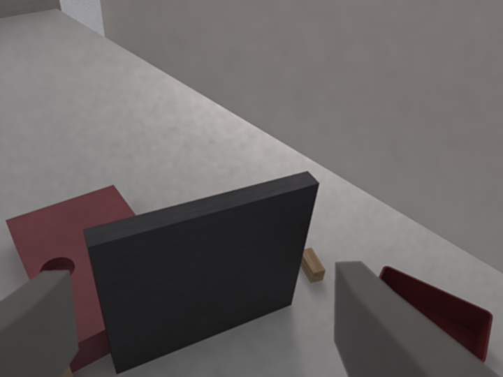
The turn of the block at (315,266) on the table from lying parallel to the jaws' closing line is 72°.
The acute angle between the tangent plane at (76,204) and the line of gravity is 90°.
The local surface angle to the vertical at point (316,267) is 89°.
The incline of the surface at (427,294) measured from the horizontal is 90°.
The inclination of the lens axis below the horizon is 39°.
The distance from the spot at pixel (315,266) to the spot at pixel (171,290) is 22 centimeters.
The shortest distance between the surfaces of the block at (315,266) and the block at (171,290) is 4 centimeters.
